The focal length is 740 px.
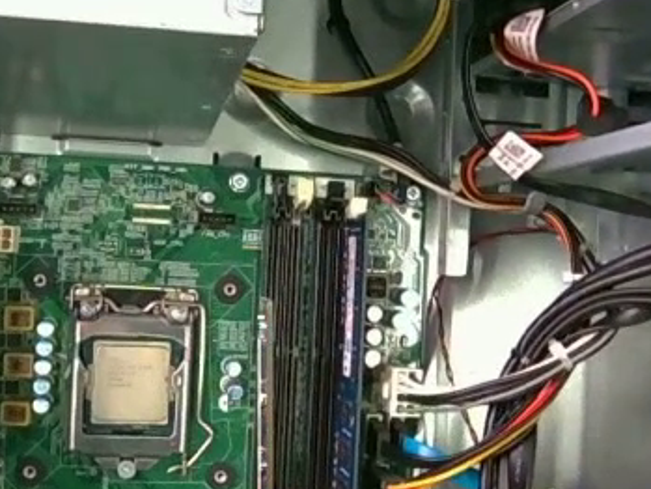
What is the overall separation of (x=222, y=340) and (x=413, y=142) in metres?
0.118

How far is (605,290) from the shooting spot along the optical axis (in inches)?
10.56

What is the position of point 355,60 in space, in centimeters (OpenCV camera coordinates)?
(1.2, -7.8, 31.8)

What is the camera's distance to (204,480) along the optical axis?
291 mm

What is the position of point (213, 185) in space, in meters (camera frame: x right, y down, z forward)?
(-0.046, -0.024, 0.296)

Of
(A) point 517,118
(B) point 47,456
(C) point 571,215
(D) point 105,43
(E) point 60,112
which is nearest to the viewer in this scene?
(D) point 105,43

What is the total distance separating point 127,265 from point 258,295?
0.177 feet

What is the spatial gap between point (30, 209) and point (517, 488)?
7.97 inches

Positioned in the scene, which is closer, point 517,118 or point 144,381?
point 144,381

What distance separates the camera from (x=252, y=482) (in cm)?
29.7

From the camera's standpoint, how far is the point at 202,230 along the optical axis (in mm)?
294

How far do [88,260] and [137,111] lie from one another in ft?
0.243

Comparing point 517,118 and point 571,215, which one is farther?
point 517,118

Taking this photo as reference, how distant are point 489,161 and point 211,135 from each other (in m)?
0.111

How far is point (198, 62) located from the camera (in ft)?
0.583

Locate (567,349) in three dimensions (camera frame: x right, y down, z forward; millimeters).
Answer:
(83, 37, 268)

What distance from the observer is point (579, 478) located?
347 millimetres

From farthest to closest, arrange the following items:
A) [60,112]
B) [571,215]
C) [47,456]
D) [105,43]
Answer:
1. [571,215]
2. [47,456]
3. [60,112]
4. [105,43]

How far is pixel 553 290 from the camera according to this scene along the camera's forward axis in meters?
0.347

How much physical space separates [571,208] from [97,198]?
190mm

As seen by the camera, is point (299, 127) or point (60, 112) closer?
point (60, 112)

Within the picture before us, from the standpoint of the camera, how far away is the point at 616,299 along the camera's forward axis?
0.264 metres

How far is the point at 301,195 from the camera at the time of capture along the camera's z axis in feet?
0.943
